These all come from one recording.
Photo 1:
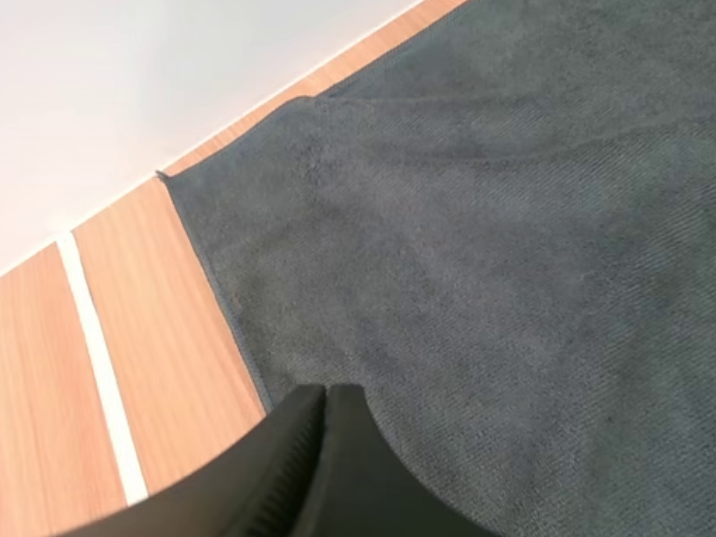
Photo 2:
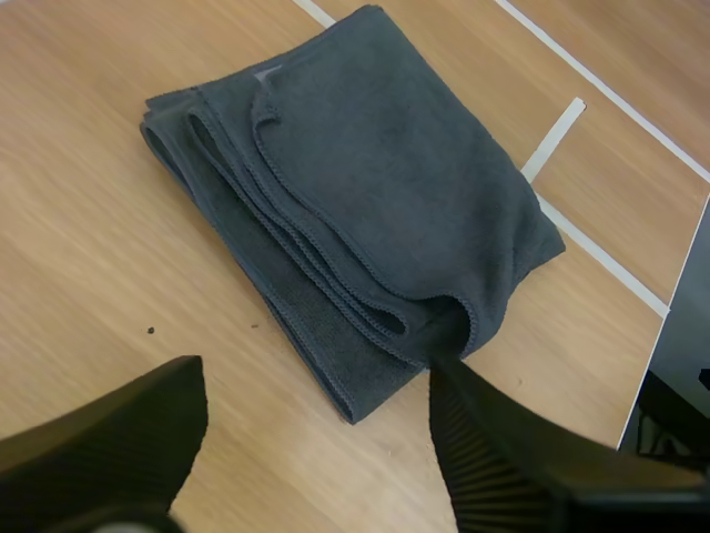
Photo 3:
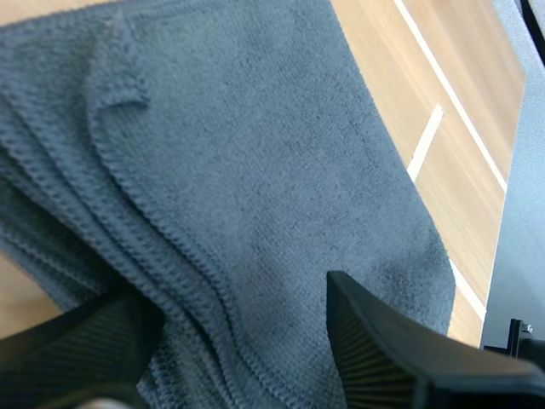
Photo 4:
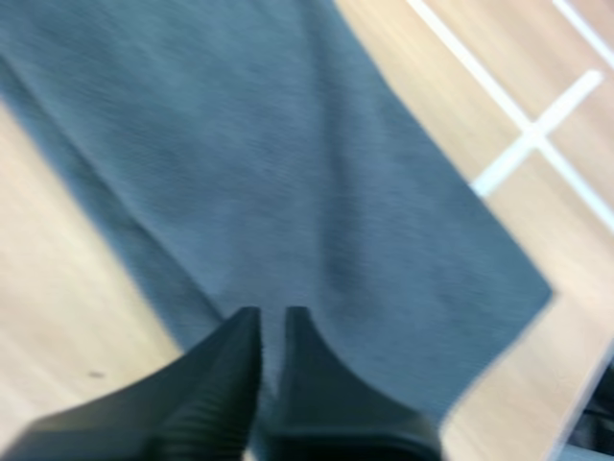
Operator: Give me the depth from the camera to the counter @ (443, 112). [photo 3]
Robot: Around 308 millimeters
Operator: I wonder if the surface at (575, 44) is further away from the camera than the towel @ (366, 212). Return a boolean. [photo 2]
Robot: True
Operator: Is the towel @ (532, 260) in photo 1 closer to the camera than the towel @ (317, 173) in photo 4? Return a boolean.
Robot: False
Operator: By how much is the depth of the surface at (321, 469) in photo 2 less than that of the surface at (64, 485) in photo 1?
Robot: 101 millimeters
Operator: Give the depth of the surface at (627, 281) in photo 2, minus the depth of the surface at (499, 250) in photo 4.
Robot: 49 millimeters
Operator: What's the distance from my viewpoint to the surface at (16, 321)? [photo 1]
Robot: Around 372 millimeters
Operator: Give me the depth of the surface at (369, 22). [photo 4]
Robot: Around 288 millimeters
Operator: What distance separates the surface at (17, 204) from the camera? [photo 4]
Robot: Around 174 millimeters
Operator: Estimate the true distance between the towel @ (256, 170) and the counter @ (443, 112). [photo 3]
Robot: Around 243 millimeters
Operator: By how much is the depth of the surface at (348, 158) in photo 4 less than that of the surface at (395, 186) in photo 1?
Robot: 78 millimeters
